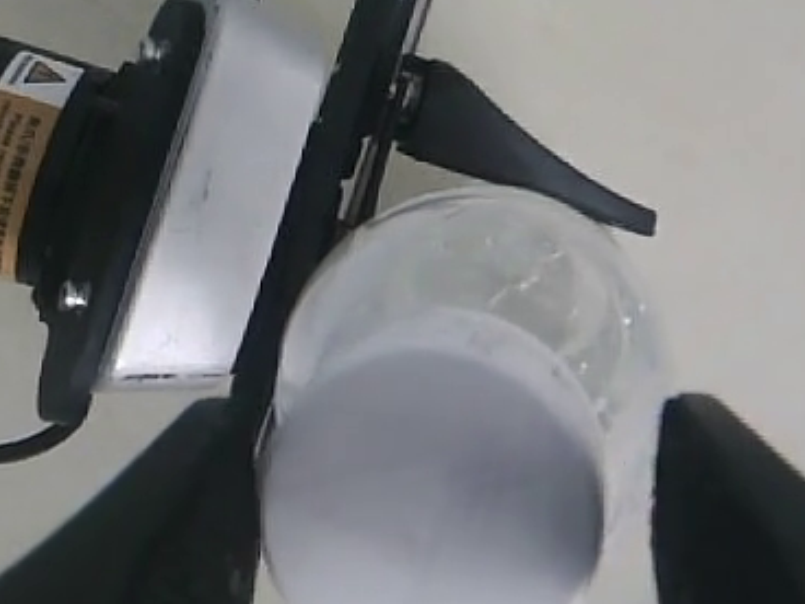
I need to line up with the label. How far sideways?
Left by 3.8 inches.
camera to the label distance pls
~9.5 inches.
